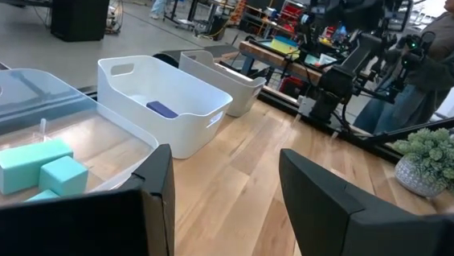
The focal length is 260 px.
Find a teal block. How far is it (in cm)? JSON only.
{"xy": [17, 162], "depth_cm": 23.5}
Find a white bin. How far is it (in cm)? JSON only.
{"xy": [153, 81], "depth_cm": 50.9}
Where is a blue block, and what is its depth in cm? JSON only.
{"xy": [63, 174], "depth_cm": 24.4}
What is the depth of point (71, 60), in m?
2.695
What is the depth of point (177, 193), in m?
0.323
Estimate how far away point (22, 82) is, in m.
0.296
